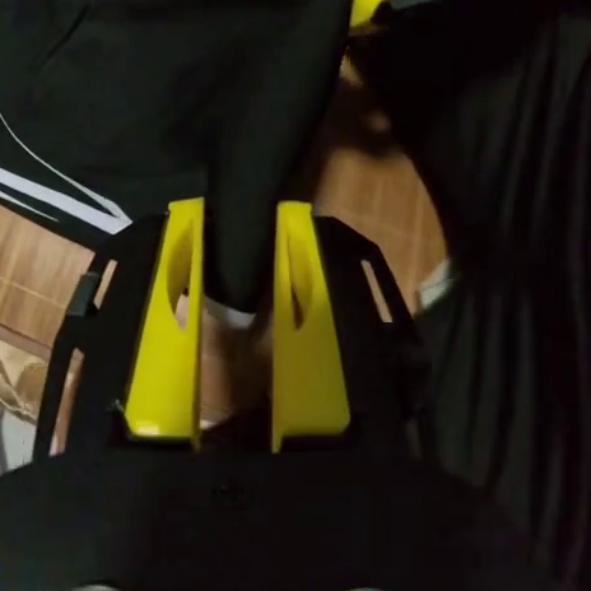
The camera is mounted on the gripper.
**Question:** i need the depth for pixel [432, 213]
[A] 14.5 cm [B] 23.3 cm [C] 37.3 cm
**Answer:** C

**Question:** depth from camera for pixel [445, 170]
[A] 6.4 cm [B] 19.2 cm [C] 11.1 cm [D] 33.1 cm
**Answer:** D

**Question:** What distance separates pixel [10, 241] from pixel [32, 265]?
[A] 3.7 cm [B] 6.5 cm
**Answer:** A

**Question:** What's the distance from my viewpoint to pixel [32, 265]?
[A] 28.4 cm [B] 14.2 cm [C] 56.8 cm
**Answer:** A

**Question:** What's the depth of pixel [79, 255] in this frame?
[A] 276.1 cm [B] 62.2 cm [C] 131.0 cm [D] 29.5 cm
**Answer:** D

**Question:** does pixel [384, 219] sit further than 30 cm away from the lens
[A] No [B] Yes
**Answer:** B

